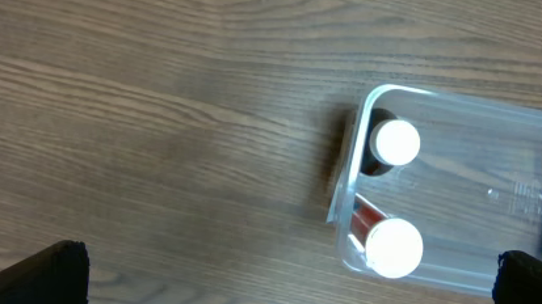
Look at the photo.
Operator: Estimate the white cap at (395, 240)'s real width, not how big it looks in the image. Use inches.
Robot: About 1.3 in
